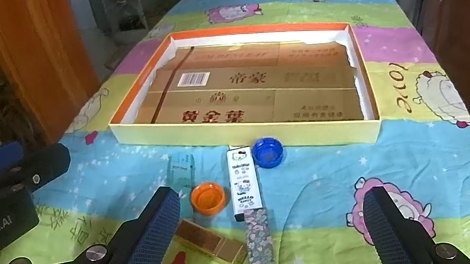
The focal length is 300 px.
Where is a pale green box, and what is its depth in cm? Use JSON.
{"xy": [181, 167], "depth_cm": 28.7}
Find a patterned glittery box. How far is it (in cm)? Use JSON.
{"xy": [261, 252], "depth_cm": 20.5}
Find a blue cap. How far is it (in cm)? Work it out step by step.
Pixel: (268, 151)
Opposite edges: (253, 158), (283, 147)
Apparent span = sqrt((283 - 253)**2 + (158 - 147)**2) = 32 px
Real span ~ 3.2 cm
Depth = focal length * real span / apparent span = 300 * 3.2 / 32 = 30.0 cm
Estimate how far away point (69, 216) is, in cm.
24.9
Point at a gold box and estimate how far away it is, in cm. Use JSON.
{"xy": [211, 242], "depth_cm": 21.5}
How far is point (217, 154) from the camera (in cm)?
30.9
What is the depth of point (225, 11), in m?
0.62
